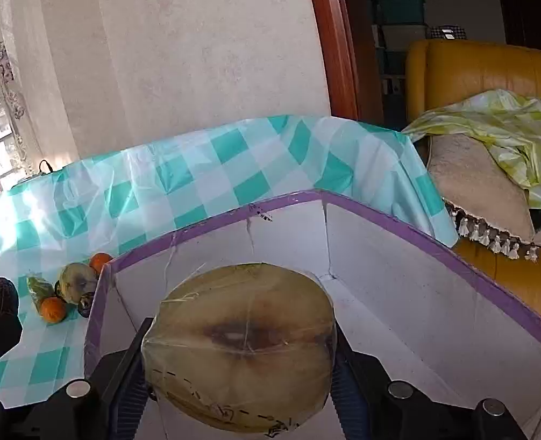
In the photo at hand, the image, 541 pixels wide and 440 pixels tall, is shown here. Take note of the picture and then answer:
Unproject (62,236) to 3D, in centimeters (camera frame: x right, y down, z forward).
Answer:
(-39.6, 2.6, 54.4)

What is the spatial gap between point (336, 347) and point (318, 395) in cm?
1.7

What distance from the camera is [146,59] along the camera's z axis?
3.076 ft

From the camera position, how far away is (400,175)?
307mm

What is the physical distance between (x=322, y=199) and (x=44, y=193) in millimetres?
514

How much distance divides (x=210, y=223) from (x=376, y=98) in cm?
70.2

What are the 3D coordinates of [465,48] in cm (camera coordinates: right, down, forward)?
(77.8, -67.8, 100.9)

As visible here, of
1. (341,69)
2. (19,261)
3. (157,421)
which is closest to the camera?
(157,421)

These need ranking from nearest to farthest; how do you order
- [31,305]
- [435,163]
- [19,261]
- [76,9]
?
[31,305]
[19,261]
[435,163]
[76,9]

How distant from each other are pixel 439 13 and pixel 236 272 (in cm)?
424.8

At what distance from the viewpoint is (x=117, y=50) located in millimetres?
975

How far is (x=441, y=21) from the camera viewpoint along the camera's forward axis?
2989 mm

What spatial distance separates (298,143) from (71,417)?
483mm

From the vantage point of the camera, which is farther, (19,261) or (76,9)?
(76,9)

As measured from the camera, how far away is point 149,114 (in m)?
1.05

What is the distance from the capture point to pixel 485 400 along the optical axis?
6.3cm

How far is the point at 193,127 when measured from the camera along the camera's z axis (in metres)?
0.98

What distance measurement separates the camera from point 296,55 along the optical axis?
28.23 inches

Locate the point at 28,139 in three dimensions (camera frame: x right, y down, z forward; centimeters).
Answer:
(-100.7, -36.4, 109.8)

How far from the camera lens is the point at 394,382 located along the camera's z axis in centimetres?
7.5

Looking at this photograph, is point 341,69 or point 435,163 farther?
point 435,163

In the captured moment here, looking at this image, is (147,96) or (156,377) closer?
(156,377)

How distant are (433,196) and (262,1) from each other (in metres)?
0.62
